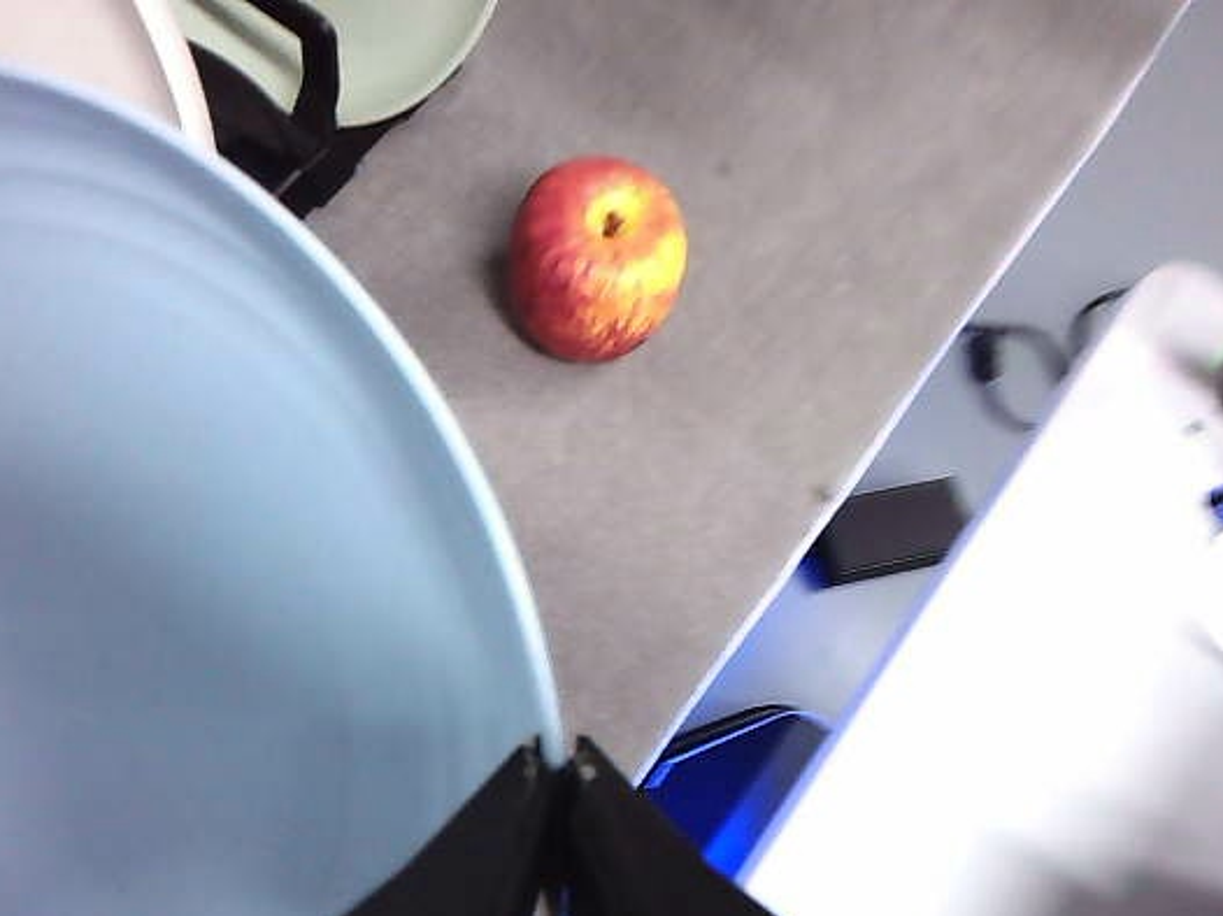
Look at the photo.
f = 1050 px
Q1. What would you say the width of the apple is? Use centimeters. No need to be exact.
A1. 7

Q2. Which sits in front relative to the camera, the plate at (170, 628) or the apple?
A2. plate

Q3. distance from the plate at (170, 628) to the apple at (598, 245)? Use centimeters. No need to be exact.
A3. 27

